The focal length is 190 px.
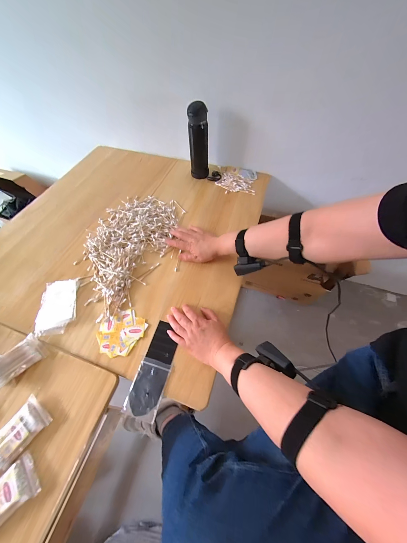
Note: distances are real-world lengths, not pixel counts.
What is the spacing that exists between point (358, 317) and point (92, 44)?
154.2 centimetres

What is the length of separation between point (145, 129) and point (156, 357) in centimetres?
93.7

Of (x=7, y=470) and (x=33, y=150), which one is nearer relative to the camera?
(x=7, y=470)

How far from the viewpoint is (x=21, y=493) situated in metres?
0.303

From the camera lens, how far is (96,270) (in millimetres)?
529

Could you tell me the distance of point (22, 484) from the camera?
309 mm

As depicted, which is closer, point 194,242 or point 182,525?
point 182,525

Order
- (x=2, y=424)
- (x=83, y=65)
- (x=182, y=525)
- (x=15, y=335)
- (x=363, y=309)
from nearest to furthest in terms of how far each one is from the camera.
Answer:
(x=182, y=525) → (x=2, y=424) → (x=15, y=335) → (x=83, y=65) → (x=363, y=309)

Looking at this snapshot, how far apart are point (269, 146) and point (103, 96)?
68.6cm

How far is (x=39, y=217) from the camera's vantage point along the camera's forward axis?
661mm

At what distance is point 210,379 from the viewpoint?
392mm

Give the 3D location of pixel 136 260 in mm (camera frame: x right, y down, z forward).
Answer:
(-188, -30, 544)

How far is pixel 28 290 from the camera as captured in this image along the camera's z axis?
0.505 m

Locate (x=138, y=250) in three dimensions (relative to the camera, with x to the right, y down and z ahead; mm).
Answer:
(-187, -62, 562)

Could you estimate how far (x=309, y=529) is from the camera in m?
0.218

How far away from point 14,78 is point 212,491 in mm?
1483

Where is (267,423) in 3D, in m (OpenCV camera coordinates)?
(0.078, 0.186, 0.237)

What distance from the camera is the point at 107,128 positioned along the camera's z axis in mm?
933

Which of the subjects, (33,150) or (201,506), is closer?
(201,506)

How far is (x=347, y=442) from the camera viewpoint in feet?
0.554

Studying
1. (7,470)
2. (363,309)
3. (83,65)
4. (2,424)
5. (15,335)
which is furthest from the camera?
(363,309)

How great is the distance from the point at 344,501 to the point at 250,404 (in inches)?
4.90

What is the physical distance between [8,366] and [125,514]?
28.01 inches
